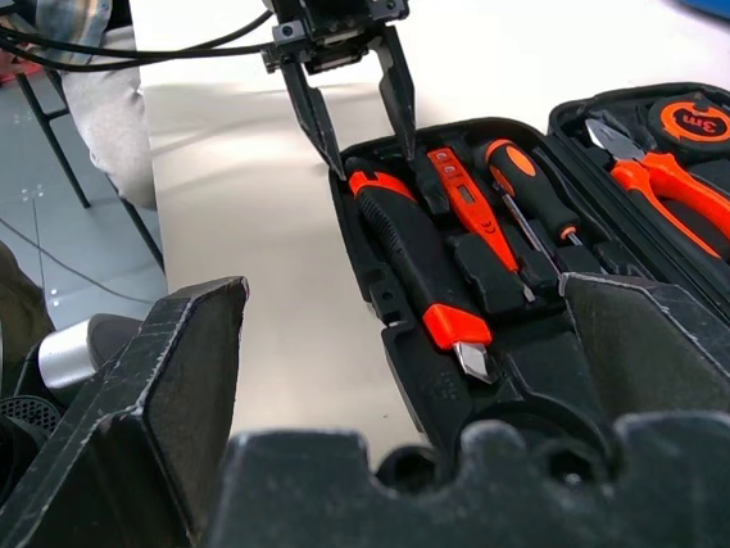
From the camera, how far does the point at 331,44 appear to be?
28.5 centimetres

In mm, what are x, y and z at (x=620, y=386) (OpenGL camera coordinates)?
(41, -18, -81)

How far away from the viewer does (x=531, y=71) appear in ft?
1.375

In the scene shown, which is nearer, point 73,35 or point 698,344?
point 698,344

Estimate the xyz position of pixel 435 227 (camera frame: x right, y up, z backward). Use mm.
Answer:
(39, 26, -281)

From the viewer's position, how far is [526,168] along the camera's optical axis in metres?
0.296

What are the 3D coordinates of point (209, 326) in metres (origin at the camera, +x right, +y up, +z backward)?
(-0.024, -0.008, -0.078)

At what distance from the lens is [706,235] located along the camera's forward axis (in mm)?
261

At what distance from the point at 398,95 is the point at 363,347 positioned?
5.85 inches

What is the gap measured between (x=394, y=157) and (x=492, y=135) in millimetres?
68

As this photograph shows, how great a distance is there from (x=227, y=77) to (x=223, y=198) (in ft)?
0.503

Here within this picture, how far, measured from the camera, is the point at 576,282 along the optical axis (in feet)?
0.316

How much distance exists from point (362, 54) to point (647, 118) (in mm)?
188

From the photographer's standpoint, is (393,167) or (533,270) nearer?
(533,270)

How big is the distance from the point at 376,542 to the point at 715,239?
0.934ft

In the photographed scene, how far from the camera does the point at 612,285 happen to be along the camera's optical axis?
0.081m

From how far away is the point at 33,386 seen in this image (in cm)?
39.8

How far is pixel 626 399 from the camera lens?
7.9 cm

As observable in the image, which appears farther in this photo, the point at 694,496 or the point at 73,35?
the point at 73,35

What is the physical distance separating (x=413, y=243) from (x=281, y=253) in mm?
76

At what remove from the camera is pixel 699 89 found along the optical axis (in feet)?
1.114

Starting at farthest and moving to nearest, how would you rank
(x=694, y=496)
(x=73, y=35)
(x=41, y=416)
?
1. (x=73, y=35)
2. (x=41, y=416)
3. (x=694, y=496)

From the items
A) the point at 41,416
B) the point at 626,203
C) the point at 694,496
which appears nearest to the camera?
the point at 694,496
